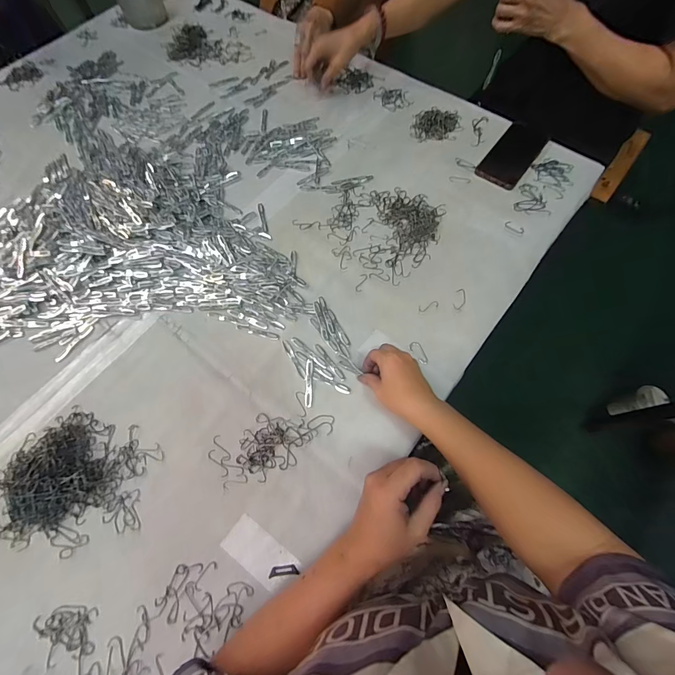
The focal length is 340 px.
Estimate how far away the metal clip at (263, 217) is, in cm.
61.5
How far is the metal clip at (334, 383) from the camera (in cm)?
49.8
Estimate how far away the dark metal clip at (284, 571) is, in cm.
41.3
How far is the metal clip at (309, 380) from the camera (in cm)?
49.7
